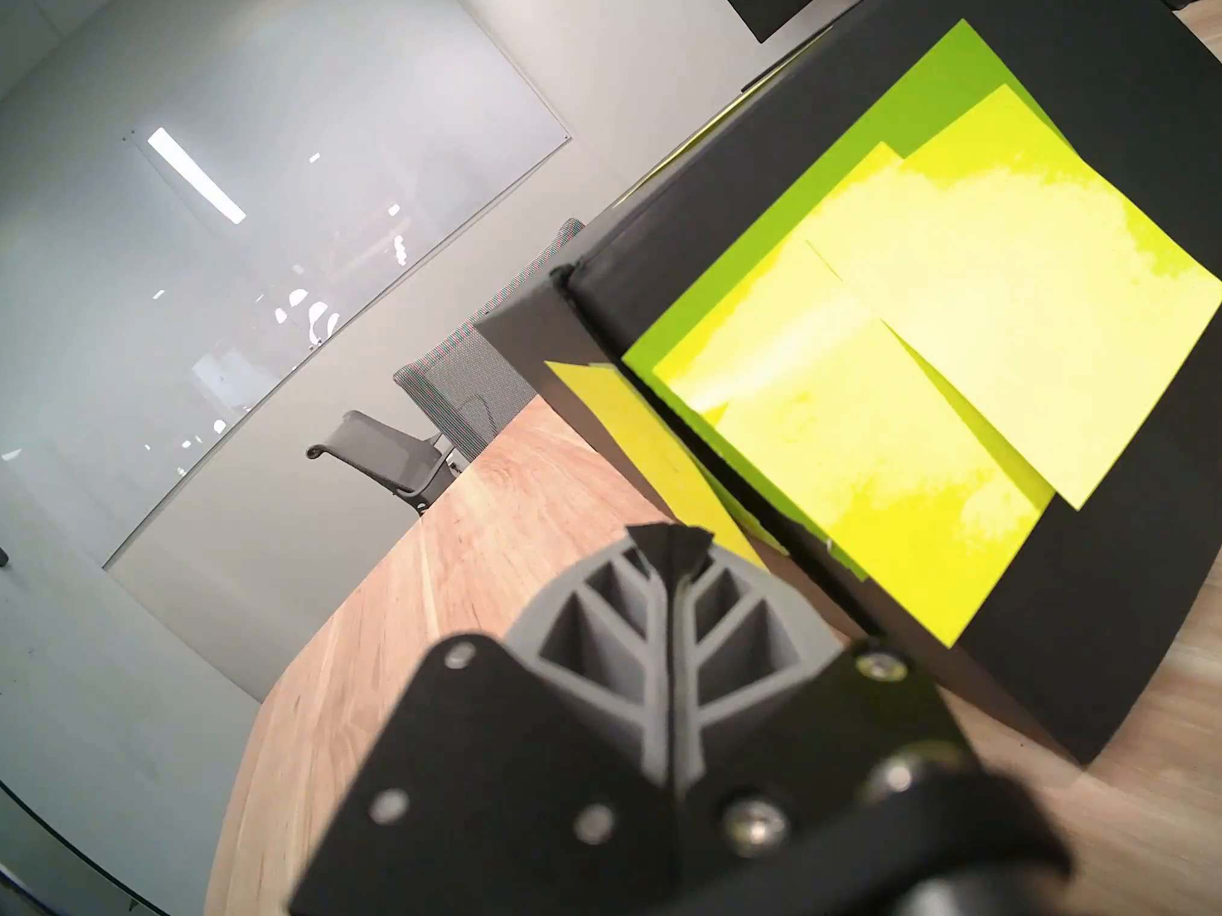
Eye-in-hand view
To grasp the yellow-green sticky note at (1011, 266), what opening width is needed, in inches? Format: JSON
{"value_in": 2.9}
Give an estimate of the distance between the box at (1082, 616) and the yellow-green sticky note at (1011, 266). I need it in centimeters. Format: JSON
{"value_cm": 7.5}
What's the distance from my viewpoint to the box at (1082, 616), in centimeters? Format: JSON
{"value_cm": 11.1}
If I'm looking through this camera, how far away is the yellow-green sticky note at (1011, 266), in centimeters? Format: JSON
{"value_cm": 12.1}
